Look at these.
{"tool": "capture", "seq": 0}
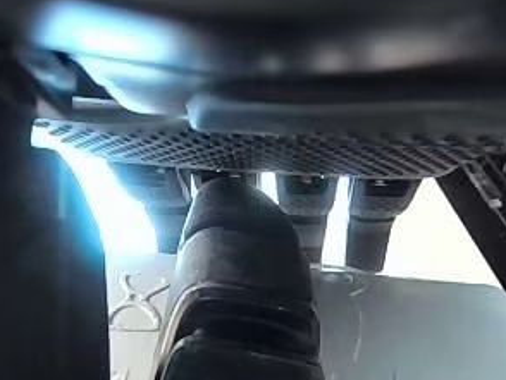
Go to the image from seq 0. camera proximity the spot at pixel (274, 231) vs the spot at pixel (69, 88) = the spot at pixel (69, 88)
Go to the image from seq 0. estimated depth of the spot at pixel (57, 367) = 6.0 cm
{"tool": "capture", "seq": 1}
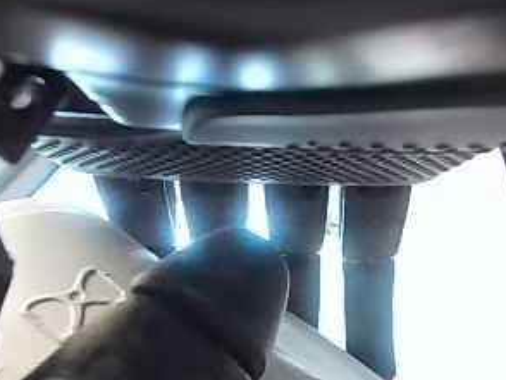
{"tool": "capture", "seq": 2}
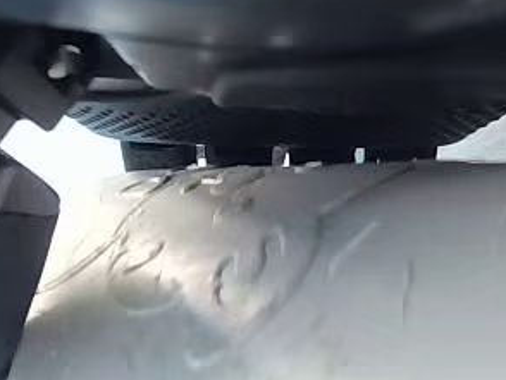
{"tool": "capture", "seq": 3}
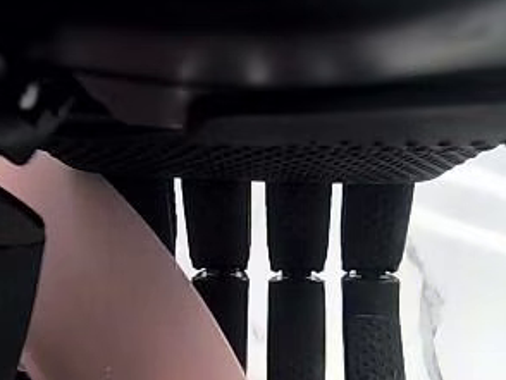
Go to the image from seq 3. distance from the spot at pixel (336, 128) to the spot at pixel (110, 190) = 4.6 cm
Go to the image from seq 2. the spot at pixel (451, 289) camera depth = 5.8 cm
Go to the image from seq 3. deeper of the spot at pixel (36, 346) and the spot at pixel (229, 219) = the spot at pixel (229, 219)
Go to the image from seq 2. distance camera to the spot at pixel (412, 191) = 6.9 cm
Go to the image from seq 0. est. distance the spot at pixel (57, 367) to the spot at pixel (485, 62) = 5.8 cm
